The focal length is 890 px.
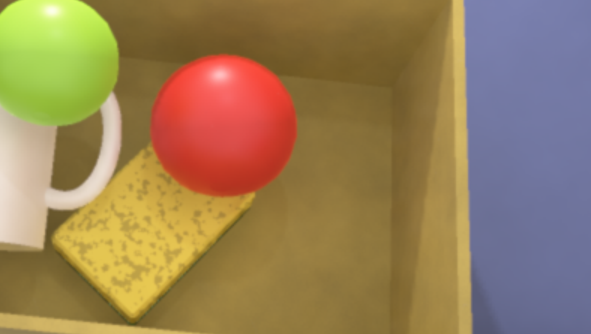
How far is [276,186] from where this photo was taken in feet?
1.795

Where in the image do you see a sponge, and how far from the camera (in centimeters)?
[143, 234], 49.4 centimeters

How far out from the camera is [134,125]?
0.545 m

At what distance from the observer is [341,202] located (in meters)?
0.551

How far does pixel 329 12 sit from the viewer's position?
0.497m

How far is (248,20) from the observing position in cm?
50.8

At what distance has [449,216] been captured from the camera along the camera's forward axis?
0.443m

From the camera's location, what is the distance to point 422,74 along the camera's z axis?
1.695ft
